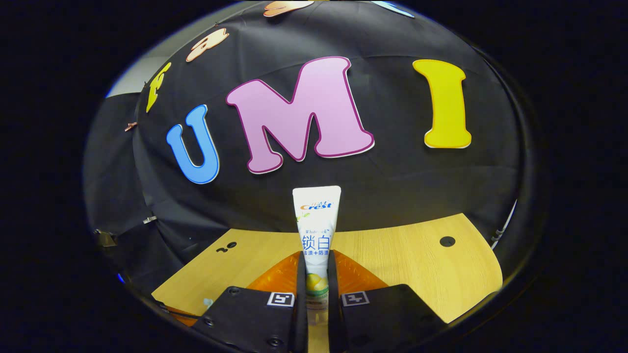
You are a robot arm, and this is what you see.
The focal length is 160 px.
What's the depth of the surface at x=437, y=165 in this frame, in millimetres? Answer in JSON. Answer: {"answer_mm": 350}
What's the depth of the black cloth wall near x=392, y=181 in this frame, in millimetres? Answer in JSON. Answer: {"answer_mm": 402}
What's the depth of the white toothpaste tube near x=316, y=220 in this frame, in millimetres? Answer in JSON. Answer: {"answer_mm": 138}
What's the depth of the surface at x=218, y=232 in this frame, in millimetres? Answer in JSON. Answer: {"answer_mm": 749}
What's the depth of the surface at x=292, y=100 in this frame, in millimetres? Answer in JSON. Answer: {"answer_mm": 341}
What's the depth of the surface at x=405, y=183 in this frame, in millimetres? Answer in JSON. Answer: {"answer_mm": 397}
